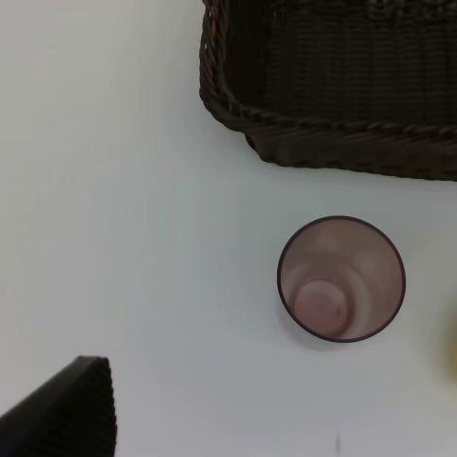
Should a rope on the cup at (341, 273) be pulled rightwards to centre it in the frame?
No

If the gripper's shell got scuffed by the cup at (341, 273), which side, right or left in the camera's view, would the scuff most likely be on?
Right

